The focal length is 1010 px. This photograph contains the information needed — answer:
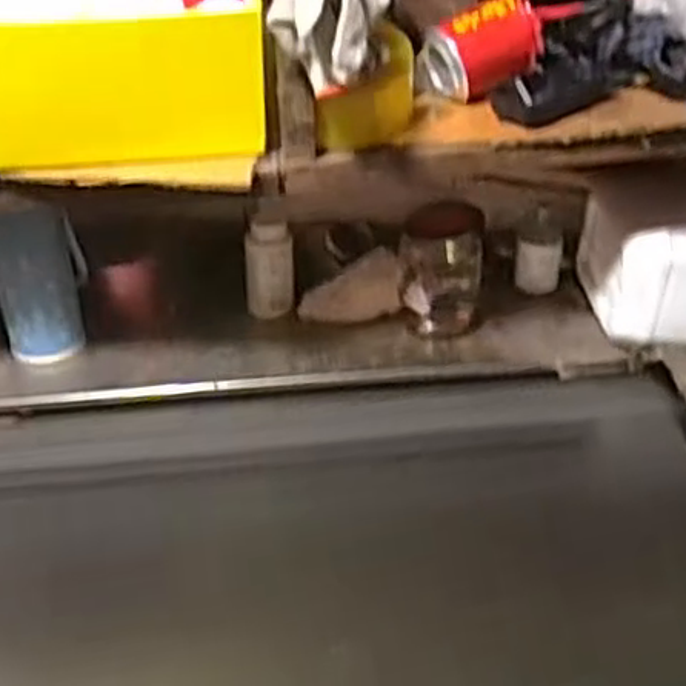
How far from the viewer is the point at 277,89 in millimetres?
763

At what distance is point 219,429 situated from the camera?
0.977 m

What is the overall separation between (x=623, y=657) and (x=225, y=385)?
1.476 ft

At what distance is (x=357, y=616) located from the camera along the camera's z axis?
848 mm

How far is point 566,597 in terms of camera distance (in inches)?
31.58

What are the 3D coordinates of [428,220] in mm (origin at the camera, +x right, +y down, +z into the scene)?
(84, -120, 989)

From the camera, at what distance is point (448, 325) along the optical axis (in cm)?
105.7

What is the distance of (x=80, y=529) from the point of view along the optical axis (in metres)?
0.905

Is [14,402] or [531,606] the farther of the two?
[14,402]

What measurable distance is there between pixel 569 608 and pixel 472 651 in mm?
86

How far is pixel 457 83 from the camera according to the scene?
2.751ft

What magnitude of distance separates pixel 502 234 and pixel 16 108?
0.558m

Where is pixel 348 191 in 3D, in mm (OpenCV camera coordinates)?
(7, -167, 1118)

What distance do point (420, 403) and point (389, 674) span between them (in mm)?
280

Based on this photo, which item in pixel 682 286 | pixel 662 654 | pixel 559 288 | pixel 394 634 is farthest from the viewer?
pixel 559 288

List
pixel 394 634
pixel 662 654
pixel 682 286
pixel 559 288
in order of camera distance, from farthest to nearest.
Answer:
1. pixel 559 288
2. pixel 682 286
3. pixel 394 634
4. pixel 662 654

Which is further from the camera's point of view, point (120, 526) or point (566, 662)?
point (120, 526)

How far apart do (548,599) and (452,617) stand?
3.17 inches

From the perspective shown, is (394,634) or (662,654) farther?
(394,634)

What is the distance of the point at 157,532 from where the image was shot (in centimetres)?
91.0

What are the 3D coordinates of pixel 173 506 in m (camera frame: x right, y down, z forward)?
(-0.153, 0.149, 0.930)

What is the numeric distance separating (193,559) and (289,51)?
17.48 inches

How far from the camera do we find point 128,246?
1.053 m
